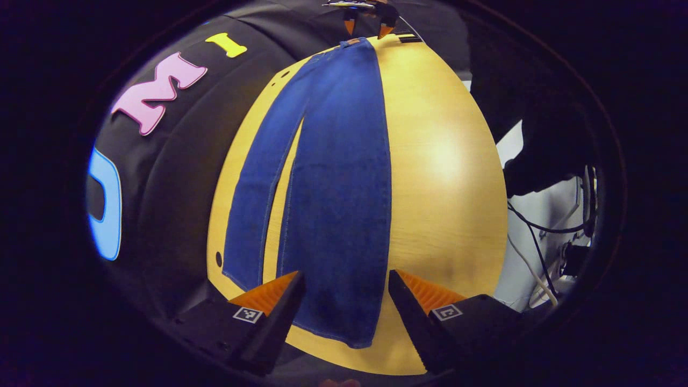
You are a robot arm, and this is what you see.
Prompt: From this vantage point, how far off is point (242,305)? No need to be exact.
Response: 8 centimeters

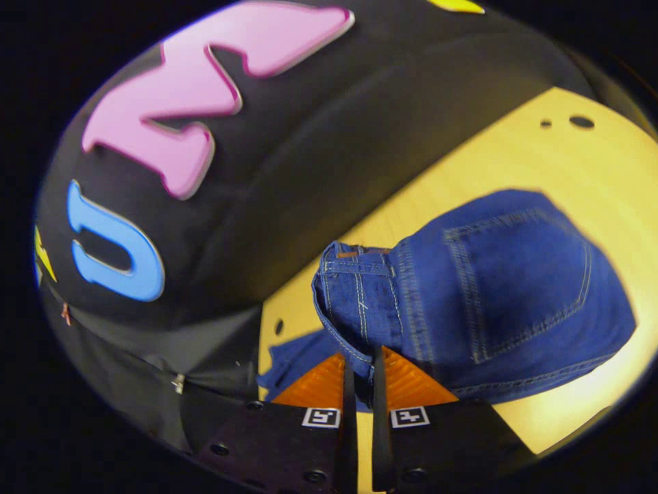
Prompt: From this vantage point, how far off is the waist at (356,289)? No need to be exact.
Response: 15 centimeters

